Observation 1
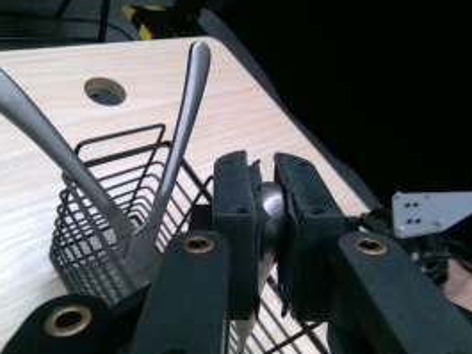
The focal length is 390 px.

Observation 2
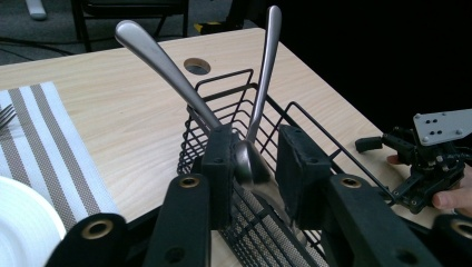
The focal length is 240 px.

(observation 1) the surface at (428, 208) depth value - 34 centimeters.
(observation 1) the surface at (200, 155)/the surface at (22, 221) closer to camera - The surface at (22, 221).
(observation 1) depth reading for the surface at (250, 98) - 57 centimeters.
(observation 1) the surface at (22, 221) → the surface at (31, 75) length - 19 centimeters.
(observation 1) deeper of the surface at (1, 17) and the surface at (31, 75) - The surface at (1, 17).
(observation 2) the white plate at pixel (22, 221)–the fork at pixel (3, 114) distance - 14 centimeters.
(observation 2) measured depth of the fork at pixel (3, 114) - 27 centimeters.
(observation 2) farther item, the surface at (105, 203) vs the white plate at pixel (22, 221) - The surface at (105, 203).
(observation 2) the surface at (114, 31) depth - 141 centimeters.
